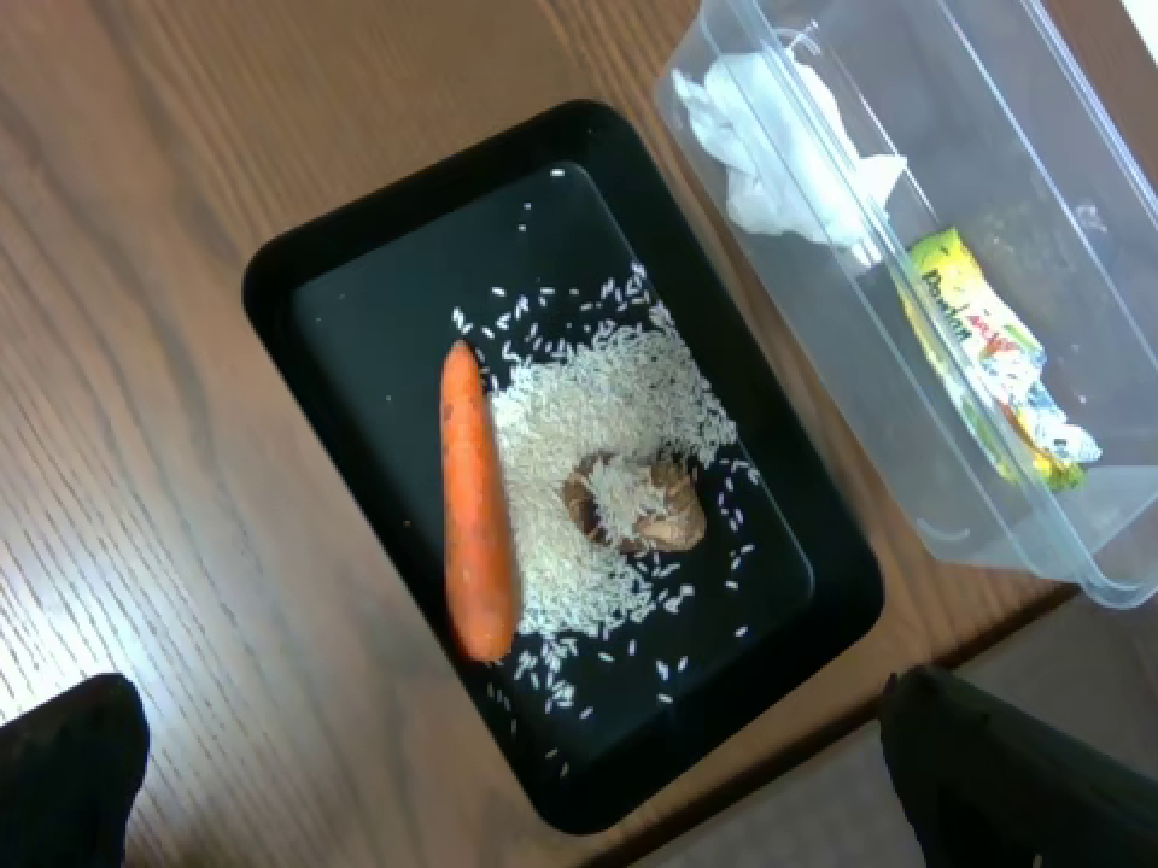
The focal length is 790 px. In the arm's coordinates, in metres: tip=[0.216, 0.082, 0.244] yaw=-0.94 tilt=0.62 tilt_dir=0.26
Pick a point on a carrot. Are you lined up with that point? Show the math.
Carrot: pixel (476, 495)
Where the gripper would land if lowered vertically: (369, 578)
Error right in the image ≈ 0.042 m
Error up in the image ≈ 0.036 m
Image right, in the arm's axes = (cos(yaw), sin(yaw)) = (cos(-0.94), sin(-0.94)) = (0.590, -0.808)
Image up, in the arm's axes = (-sin(yaw), cos(yaw)) = (0.808, 0.590)
Move = error right * image right + error up * image up = 0.042 * (0.590, -0.808) + 0.036 * (0.808, 0.590) = (0.054, -0.013) m
Goal = tip + move = (0.216, 0.082) + (0.054, -0.013) = (0.270, 0.069) m
Distance to move = sqrt(0.054^2 + (-0.013)^2) = 0.056 m
Lined up (within 0.02 m)? 0.056 >= 0.02, so no
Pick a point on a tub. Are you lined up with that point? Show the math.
Tub: pixel (1115, 519)
Where the gripper would land if lowered vertically: (369, 578)
Error right in the image ≈ 0.324 m
Error up in the image ≈ 0.027 m
Image right, in the arm's axes = (cos(yaw), sin(yaw)) = (cos(-0.94), sin(-0.94)) = (0.590, -0.808)
Image up, in the arm's axes = (-sin(yaw), cos(yaw)) = (0.808, 0.590)
Move = error right * image right + error up * image up = 0.324 * (0.590, -0.808) + 0.027 * (0.808, 0.590) = (0.213, -0.246) m
Goal = tip + move = (0.216, 0.082) + (0.213, -0.246) = (0.429, -0.164) m
Distance to move = sqrt(0.213^2 + (-0.246)^2) = 0.325 m
Lined up (within 0.02 m)? 0.325 >= 0.02, so no
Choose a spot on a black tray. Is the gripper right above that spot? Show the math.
Black tray: pixel (343, 314)
Where the gripper would land if lowered vertically: (369, 578)
Error right in the image ≈ -0.014 m
Error up in the image ≈ 0.116 m
Image right, in the arm's axes = (cos(yaw), sin(yaw)) = (cos(-0.94), sin(-0.94)) = (0.590, -0.808)
Image up, in the arm's axes = (-sin(yaw), cos(yaw)) = (0.808, 0.590)
Move = error right * image right + error up * image up = -0.014 * (0.590, -0.808) + 0.116 * (0.808, 0.590) = (0.085, 0.080) m
Goal = tip + move = (0.216, 0.082) + (0.085, 0.080) = (0.301, 0.162) m
Distance to move = sqrt(0.085^2 + 0.080^2) = 0.117 m
Lined up (within 0.02 m)? 0.117 >= 0.02, so no
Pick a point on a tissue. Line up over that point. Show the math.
Tissue: pixel (778, 145)
Where the gripper would land if lowered vertically: (369, 578)
Error right in the image ≈ 0.165 m
Error up in the image ≈ 0.187 m
Image right, in the arm's axes = (cos(yaw), sin(yaw)) = (cos(-0.94), sin(-0.94)) = (0.590, -0.808)
Image up, in the arm's axes = (-sin(yaw), cos(yaw)) = (0.808, 0.590)
Move = error right * image right + error up * image up = 0.165 * (0.590, -0.808) + 0.187 * (0.808, 0.590) = (0.248, -0.023) m
Goal = tip + move = (0.216, 0.082) + (0.248, -0.023) = (0.464, 0.059) m
Distance to move = sqrt(0.248^2 + (-0.023)^2) = 0.249 m
Lined up to begin with (within 0.02 m)? 0.249 >= 0.02, so no
